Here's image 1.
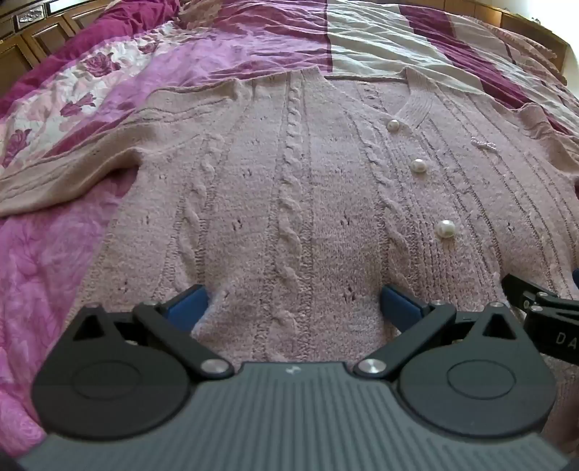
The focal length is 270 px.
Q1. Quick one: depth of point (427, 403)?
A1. 4.1 cm.

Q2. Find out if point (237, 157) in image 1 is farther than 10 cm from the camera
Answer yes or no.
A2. Yes.

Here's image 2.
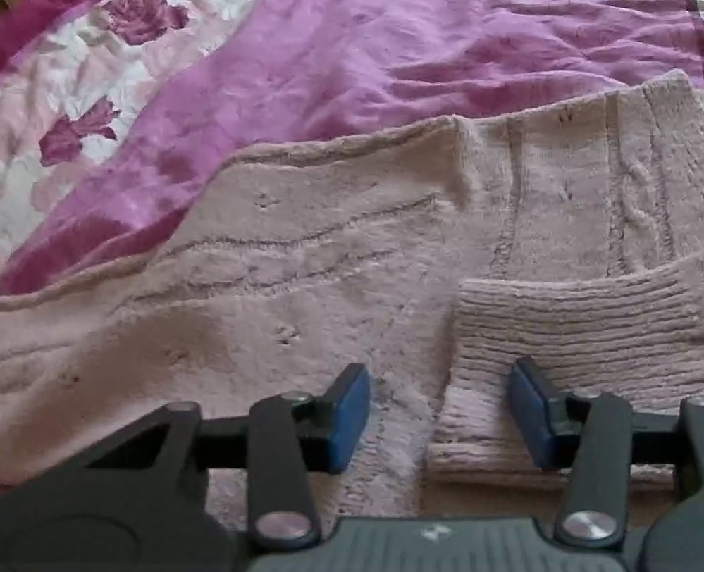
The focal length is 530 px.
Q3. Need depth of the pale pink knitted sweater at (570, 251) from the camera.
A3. 18.2 cm.

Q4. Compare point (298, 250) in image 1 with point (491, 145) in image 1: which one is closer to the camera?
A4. Point (298, 250) in image 1.

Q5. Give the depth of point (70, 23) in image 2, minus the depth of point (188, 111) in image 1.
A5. 22.8 cm.

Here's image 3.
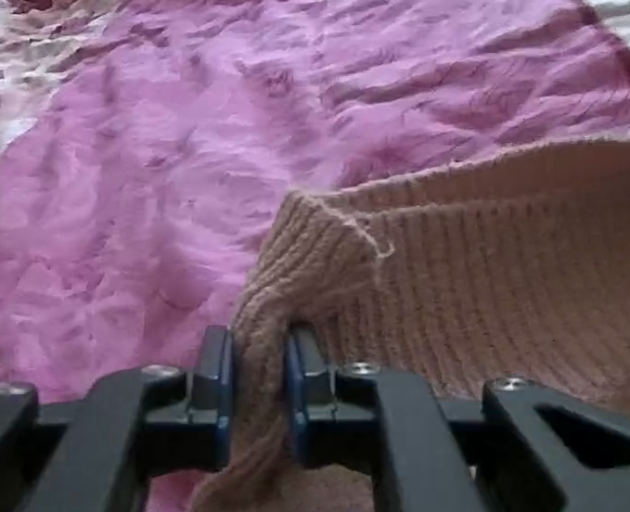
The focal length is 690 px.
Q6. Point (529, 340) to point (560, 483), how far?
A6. 9.8 cm.

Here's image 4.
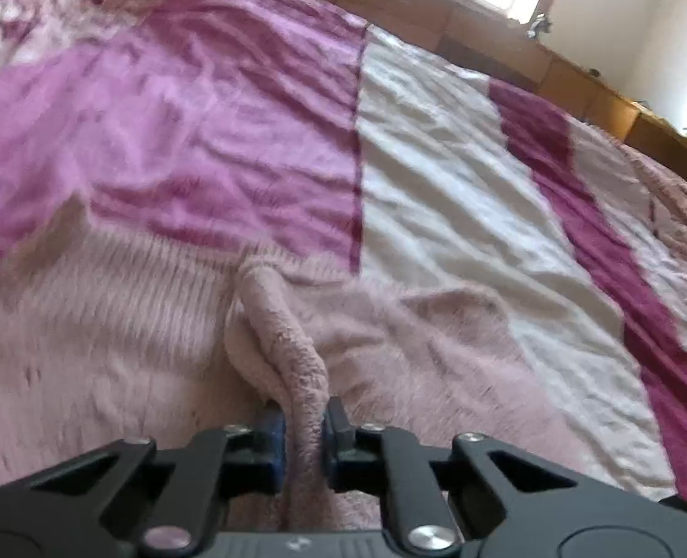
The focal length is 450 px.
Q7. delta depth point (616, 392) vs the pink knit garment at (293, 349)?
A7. 16.5 cm.

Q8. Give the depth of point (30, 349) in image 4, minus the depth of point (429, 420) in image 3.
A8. 7.3 cm.

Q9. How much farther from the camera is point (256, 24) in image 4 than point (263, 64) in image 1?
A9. 25.5 cm.

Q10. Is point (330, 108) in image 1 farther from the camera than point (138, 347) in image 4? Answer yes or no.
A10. Yes.

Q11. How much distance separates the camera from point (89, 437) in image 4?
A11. 14.6 cm.

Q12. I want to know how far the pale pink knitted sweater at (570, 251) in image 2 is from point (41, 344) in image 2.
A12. 25.5 cm.

